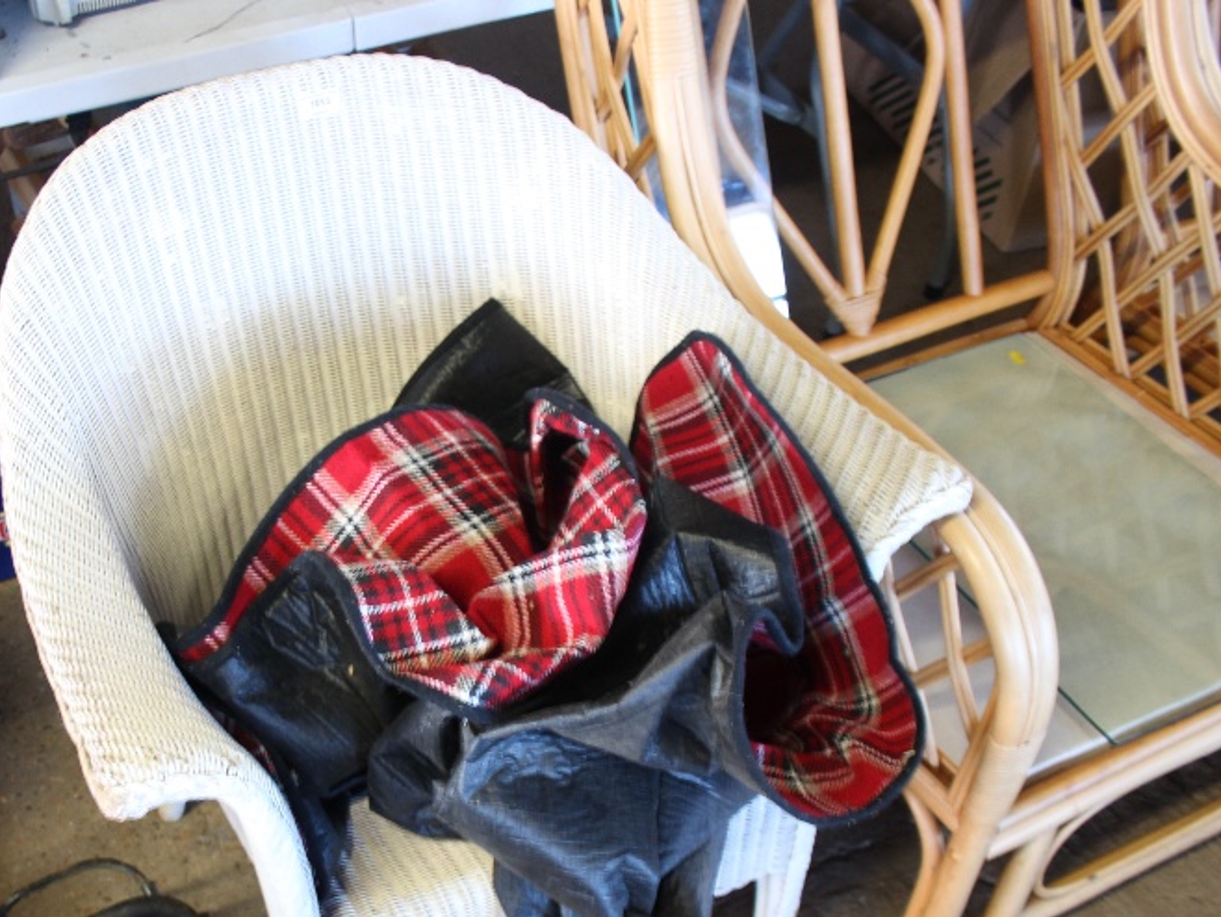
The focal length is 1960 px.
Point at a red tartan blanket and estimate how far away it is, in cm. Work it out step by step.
Location: (565, 637)
Opposite edges: (219, 604), (904, 676)
Apparent span = √((904 − 219)² + (676 − 604)²) = 689 px
True span ≈ 50.6 cm
Distance from the camera = focal length × true span ÷ apparent span = 1960 × 50.6 ÷ 689 = 143.9 cm
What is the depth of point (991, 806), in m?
1.62
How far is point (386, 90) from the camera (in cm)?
159.8
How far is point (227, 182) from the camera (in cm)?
157.0
